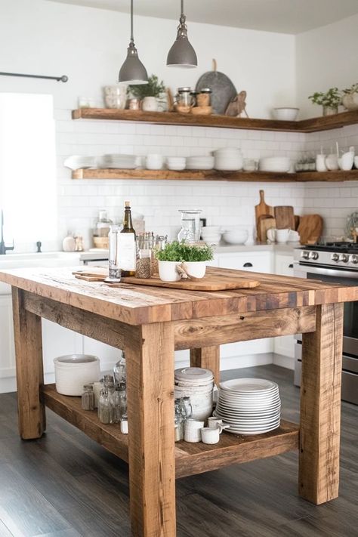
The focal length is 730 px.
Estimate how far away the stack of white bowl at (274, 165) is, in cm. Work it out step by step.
Opposite edges: (258, 164), (290, 164)
True span ≈ 30.9 cm
Apparent span = 290 - 258 = 32 px
Distance = focal length · true span / apparent span = 730 · 30.9 / 32 = 704.9 cm
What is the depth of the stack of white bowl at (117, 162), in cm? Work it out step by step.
Opposite edges: (101, 162), (137, 162)
True span ≈ 31.3 cm
Apparent span = 137 - 101 = 36 px
Distance = focal length · true span / apparent span = 730 · 31.3 / 36 = 634.7 cm
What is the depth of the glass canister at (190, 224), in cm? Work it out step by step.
Opposite edges: (189, 209), (189, 243)
True span ≈ 17.8 cm
Apparent span = 243 - 209 = 34 px
Distance = focal length · true span / apparent span = 730 · 17.8 / 34 = 382.2 cm
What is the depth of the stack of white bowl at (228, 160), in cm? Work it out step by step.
Opposite edges: (213, 159), (243, 159)
True span ≈ 27.0 cm
Apparent span = 243 - 213 = 30 px
Distance = focal length · true span / apparent span = 730 · 27.0 / 30 = 657.0 cm
